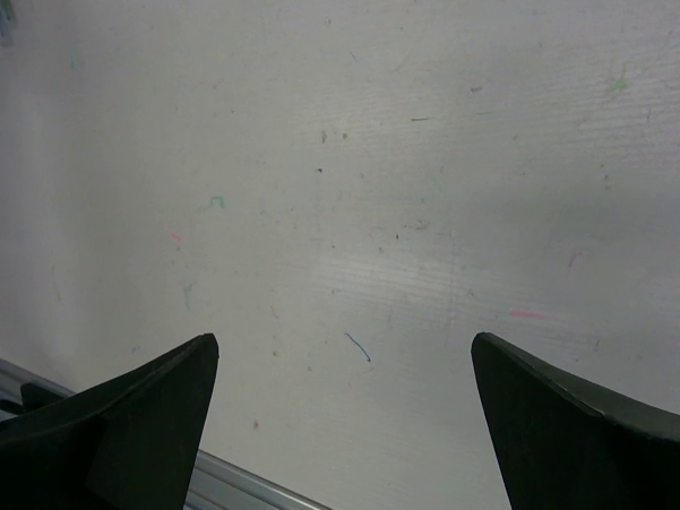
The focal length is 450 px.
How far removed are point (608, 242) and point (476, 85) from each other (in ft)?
0.32

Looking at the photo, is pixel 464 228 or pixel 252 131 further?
pixel 252 131

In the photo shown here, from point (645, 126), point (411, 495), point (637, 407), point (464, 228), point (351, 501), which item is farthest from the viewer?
point (351, 501)

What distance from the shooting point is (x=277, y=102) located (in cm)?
28.9

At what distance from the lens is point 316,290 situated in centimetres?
29.9

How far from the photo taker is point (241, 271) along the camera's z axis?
335 millimetres

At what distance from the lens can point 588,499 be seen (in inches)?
2.99

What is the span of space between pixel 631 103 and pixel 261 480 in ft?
1.19

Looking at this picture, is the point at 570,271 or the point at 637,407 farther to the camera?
the point at 570,271

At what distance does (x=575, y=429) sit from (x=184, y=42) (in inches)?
13.59

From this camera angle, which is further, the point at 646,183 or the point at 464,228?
the point at 464,228

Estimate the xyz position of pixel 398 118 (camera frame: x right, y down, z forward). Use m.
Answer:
(0.032, -0.075, 0.246)

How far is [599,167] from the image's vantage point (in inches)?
7.79

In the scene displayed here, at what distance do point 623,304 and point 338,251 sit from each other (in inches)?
6.21

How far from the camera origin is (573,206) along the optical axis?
206 mm

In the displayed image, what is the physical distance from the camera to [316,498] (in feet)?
1.10

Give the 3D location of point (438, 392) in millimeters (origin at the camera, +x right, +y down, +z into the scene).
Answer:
(59, 82, 262)

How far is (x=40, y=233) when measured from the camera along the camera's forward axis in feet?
1.64

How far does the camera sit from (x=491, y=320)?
0.24 metres

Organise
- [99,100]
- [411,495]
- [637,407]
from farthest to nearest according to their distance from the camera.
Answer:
[99,100] → [411,495] → [637,407]

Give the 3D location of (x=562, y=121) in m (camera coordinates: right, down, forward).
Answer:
(0.103, -0.061, 0.203)

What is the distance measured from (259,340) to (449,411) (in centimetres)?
15.0

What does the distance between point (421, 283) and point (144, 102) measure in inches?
10.60
